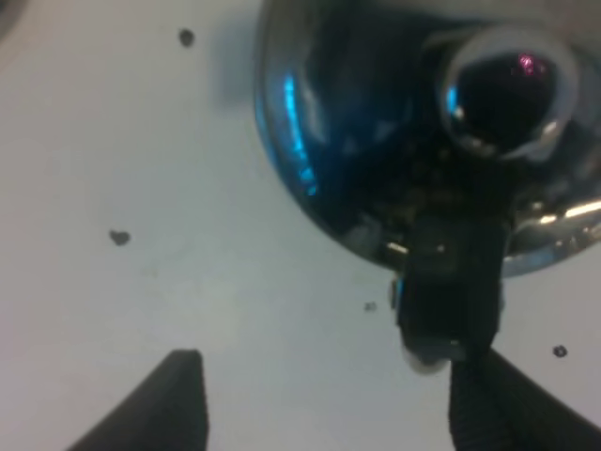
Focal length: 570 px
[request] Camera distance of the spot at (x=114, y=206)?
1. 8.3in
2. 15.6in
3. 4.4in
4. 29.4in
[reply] 1
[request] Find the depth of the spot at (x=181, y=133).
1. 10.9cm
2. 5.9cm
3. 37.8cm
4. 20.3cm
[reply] 4
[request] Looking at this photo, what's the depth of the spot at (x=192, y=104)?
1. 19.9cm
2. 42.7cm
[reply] 1
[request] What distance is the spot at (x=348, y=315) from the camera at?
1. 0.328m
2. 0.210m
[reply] 2
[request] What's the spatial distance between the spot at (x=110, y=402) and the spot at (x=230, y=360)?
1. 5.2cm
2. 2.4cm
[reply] 1
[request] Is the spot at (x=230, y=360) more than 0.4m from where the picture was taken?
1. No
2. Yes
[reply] 1
